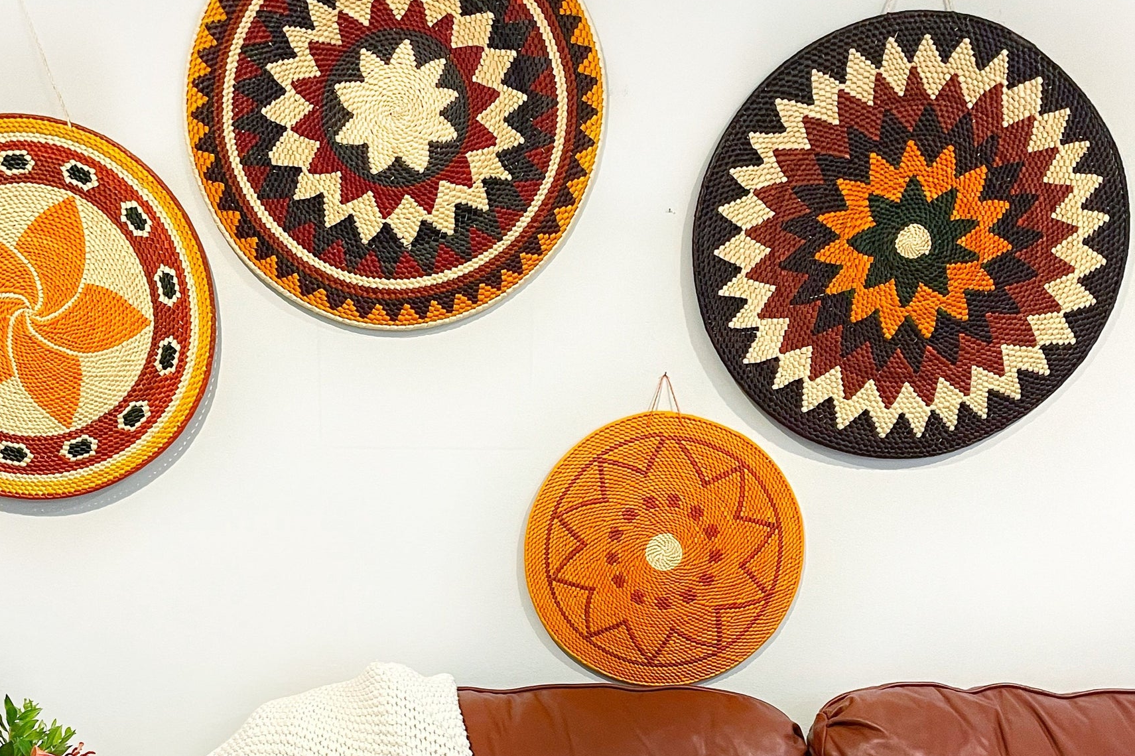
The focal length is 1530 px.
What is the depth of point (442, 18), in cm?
167.9
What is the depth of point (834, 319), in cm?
174.1
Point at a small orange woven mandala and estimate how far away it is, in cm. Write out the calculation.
Pixel: (665, 548)
Opposite edges: (536, 607), (789, 490)
Size in pixels = √((789 − 536)² + (607 − 490)²) = 279 px
True size ≈ 32.5 cm
Distance = focal length × true size / size in pixels = 1530 × 32.5 / 279 = 178.2 cm
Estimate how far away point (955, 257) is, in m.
1.729
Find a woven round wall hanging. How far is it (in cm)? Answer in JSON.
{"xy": [393, 102], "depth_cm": 168.5}
